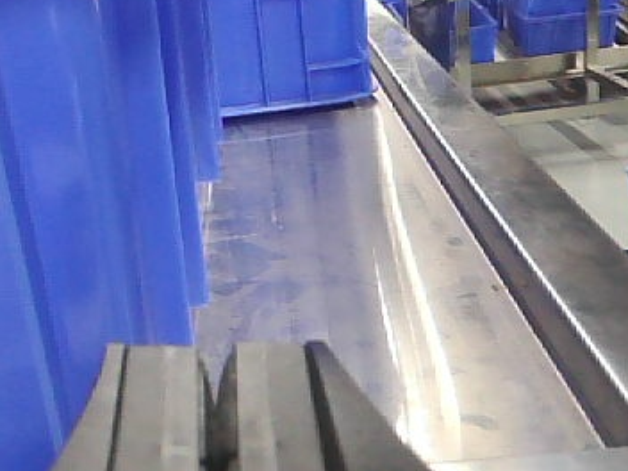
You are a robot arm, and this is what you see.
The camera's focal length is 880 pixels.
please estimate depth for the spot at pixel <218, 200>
474 millimetres

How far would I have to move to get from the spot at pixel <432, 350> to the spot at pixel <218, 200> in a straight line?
192 millimetres

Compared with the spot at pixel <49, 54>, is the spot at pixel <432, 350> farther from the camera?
yes

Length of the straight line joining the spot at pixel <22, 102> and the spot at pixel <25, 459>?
98 millimetres

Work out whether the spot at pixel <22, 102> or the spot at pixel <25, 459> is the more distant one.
the spot at pixel <25, 459>

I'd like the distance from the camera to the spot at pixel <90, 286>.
213 millimetres

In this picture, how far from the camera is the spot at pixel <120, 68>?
212 millimetres

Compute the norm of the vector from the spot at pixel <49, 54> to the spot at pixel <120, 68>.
28 millimetres

